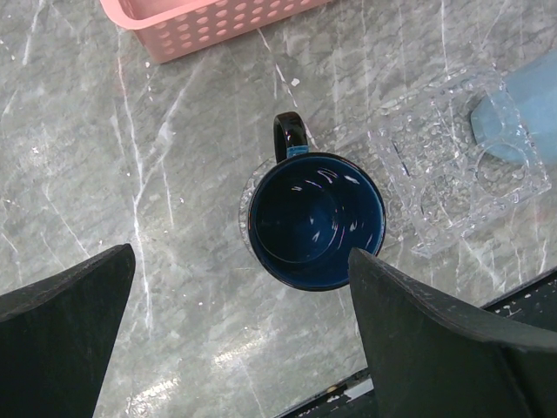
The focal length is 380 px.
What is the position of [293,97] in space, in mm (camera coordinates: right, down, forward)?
(13, -97, 331)

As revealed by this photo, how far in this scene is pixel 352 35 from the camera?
33.8 centimetres

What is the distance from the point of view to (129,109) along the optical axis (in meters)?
0.312

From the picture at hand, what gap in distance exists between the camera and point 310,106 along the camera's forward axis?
333mm

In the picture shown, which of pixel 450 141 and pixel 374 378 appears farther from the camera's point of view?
pixel 450 141

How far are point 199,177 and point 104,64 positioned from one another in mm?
125

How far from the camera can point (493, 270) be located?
1.161 ft

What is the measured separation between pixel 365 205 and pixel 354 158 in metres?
0.081

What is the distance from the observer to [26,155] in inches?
11.82

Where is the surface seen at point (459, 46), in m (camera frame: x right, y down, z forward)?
(0.164, -0.148, 0.352)

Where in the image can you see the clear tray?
[452,209]

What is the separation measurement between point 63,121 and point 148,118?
2.81 inches

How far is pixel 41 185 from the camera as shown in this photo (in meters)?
0.302

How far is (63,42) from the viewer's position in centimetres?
30.5

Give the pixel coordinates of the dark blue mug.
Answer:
(316, 218)

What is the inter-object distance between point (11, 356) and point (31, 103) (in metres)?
0.300

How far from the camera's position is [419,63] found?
1.137ft

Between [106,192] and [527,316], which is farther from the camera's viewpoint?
[527,316]

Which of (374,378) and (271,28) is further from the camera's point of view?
(271,28)
